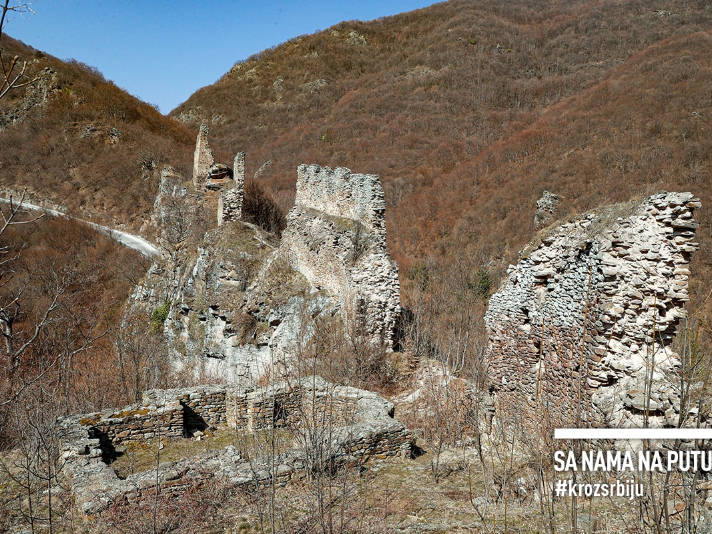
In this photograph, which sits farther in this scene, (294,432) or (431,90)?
(431,90)

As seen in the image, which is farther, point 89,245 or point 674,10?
point 674,10

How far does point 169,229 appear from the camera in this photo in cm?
2376

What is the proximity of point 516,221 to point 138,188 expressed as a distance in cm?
2716

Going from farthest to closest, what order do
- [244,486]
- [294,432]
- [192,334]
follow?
[192,334]
[294,432]
[244,486]

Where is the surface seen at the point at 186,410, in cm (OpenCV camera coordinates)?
(-380, 321, 1016)

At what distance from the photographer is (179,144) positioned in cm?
3908

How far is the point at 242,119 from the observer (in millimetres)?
59490

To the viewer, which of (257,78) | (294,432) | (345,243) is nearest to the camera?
(294,432)

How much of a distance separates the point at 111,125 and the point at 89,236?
14128mm

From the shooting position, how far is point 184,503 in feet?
20.2

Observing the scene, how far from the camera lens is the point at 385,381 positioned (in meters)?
12.8

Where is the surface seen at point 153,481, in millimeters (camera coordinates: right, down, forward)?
(-2922, 3090, 6521)

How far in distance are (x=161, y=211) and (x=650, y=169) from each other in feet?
98.4

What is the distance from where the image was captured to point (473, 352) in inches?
536

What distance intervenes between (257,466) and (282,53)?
236 feet

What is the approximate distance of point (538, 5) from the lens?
3055 inches

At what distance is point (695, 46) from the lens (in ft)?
131

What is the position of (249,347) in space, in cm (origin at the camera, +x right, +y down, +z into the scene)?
(-368, 277, 1562)

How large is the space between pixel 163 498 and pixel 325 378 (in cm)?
513

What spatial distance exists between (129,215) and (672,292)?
110 feet

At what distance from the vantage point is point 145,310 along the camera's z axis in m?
20.9

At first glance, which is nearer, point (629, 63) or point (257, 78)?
point (629, 63)
